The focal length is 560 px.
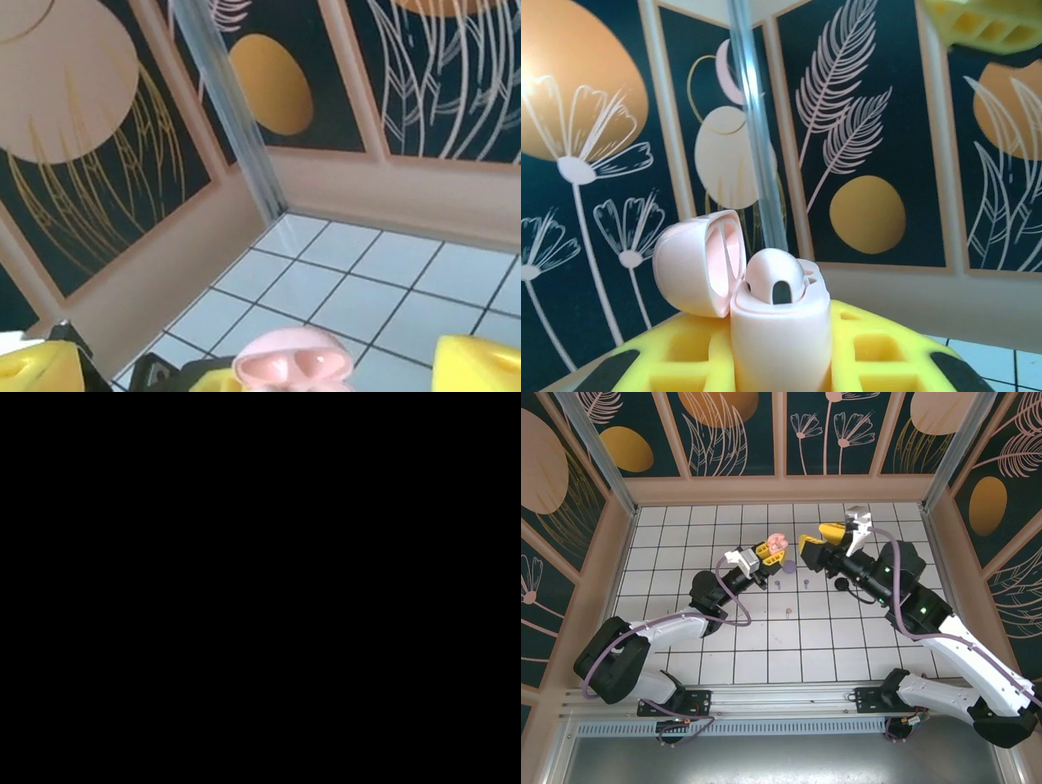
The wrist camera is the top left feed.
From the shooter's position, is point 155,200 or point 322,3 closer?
point 322,3

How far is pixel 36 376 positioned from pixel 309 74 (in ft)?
2.56

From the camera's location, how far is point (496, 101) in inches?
25.68

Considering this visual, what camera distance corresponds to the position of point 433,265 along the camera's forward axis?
75.9cm

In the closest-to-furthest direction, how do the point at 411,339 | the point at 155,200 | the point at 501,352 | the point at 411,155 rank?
the point at 501,352, the point at 411,339, the point at 411,155, the point at 155,200

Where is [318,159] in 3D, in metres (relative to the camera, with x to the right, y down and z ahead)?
(0.095, -0.060, 0.923)

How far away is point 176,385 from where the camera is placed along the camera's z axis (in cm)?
25.3

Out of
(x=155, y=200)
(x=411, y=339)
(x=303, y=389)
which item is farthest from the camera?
(x=155, y=200)

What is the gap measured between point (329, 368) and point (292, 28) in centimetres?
64.4

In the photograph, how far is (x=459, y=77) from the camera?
0.67 metres

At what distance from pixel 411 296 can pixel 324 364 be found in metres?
0.54

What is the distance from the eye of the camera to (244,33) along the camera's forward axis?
860 millimetres

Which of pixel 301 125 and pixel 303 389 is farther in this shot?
pixel 301 125

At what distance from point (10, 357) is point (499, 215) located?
29.59 inches

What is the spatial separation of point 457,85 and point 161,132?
45.0 cm

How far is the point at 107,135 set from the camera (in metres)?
0.82

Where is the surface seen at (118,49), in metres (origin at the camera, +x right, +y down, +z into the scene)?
(-0.211, -0.219, 0.817)

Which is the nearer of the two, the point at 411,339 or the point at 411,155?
the point at 411,339

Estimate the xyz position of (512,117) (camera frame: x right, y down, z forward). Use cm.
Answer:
(29.2, -9.2, 65.0)

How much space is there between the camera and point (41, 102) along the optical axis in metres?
0.75

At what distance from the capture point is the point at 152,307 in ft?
2.93

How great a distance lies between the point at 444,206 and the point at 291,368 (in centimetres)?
63.3

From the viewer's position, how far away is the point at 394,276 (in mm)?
769
